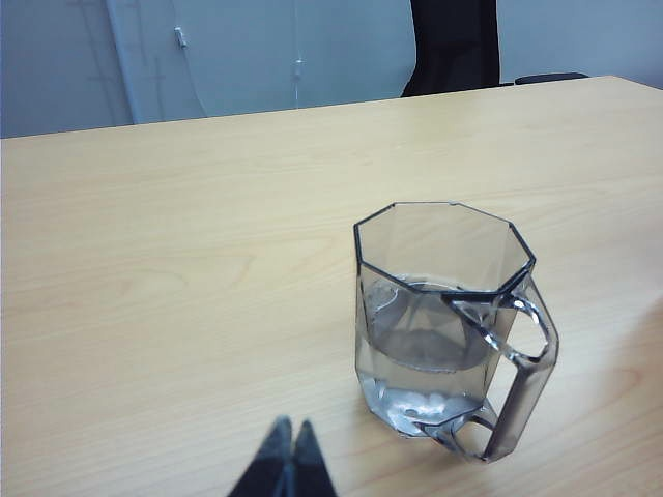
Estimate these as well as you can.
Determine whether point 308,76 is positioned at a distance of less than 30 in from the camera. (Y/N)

N

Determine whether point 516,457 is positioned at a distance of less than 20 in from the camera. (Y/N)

Y

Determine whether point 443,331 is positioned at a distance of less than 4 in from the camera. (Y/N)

N

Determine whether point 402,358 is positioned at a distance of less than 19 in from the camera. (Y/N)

Y

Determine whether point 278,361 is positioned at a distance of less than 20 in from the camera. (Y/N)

Y

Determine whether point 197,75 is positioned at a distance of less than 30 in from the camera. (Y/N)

N

